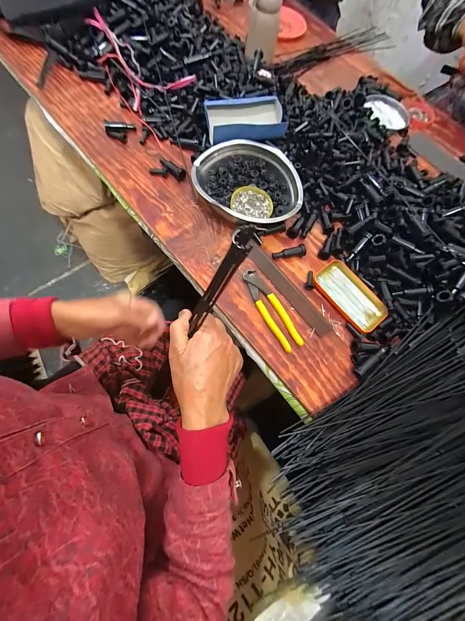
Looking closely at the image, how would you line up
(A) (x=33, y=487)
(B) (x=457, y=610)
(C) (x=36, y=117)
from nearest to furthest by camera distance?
(A) (x=33, y=487), (B) (x=457, y=610), (C) (x=36, y=117)

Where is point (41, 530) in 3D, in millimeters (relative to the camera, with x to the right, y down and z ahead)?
(-121, 140, 166)

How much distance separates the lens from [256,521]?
2.303 ft

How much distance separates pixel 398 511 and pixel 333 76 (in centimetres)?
111.9

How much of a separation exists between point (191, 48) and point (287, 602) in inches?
44.08

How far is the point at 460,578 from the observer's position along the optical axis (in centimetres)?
36.6

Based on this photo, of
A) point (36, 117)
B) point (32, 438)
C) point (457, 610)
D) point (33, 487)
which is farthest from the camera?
point (36, 117)

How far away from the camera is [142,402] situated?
48.8 centimetres

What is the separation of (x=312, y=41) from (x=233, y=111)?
0.599m

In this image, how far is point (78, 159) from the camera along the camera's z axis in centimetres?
86.9

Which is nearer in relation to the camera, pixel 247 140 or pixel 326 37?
pixel 247 140

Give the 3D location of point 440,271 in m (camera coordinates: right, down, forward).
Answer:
(0.398, -0.074, 0.499)

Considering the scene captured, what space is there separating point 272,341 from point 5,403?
36.3 centimetres

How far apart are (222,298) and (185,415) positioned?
24.6 centimetres

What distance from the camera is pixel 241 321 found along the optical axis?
0.473 meters

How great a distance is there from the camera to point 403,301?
50.9 centimetres

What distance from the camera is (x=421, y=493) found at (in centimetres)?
37.9

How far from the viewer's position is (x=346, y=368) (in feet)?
1.534

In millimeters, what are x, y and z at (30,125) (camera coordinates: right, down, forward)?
(-683, -623, 879)

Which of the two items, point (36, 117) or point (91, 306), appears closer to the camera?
point (91, 306)

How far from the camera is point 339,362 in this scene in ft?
1.535

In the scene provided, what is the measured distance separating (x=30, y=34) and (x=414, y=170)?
1006 mm

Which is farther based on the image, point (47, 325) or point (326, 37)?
point (326, 37)
